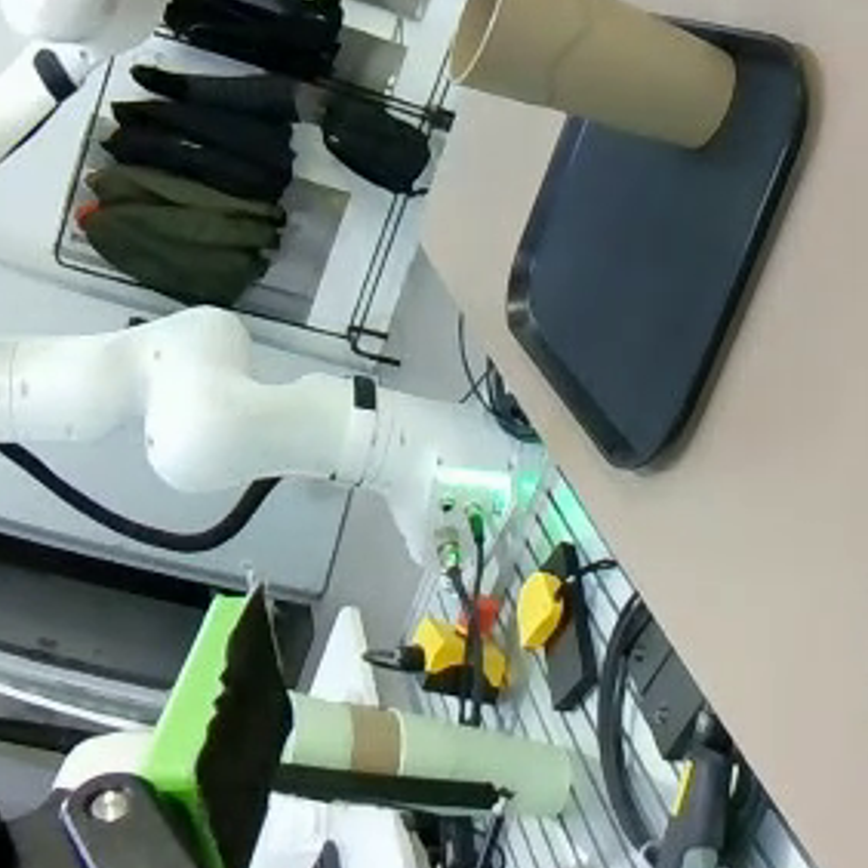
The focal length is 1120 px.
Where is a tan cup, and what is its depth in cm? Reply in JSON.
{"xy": [543, 38], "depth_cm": 60.3}
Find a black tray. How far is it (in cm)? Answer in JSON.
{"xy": [647, 235], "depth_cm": 71.5}
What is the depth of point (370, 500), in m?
4.555
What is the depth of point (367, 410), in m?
1.121
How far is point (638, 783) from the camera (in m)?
0.811
